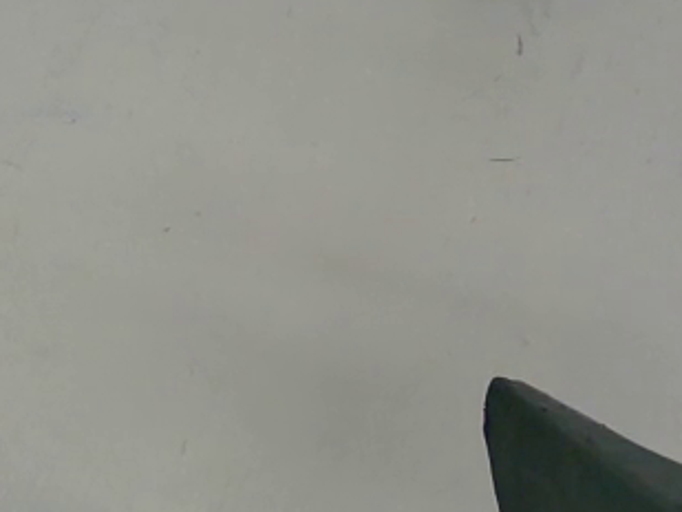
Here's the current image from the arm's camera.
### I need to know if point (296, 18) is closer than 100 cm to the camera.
Yep

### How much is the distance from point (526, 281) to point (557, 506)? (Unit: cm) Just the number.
27.6

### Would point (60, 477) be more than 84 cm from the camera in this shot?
Nope

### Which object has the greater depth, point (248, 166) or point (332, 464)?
point (248, 166)

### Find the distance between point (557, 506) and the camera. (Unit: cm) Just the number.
11.9

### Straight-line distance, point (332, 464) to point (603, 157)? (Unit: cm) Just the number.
19.4

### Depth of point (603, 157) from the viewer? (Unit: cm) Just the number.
42.0

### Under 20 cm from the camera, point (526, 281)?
Nope

